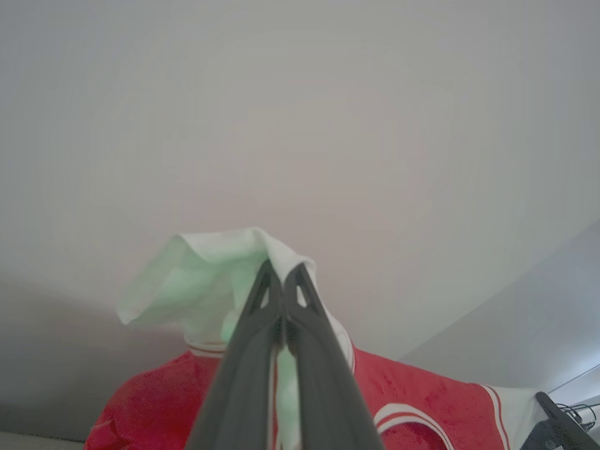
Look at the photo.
(1) What depth does the camera see the spot at pixel x=475, y=102 at?
Solution: 348 millimetres.
(2) Check which of the pale wall @ x=262, y=93 and the spot at pixel x=76, y=299 is farther from the camera.
Solution: The spot at pixel x=76, y=299.
(3) Where along the depth axis is the spot at pixel x=84, y=129, counting from the camera?
Solution: 235 millimetres.
(4) Please estimate how far the spot at pixel x=475, y=102 lies from the pale wall @ x=262, y=93.
Solution: 243 millimetres.
(5) Report the depth value at the spot at pixel x=17, y=173.
Solution: 237 millimetres.
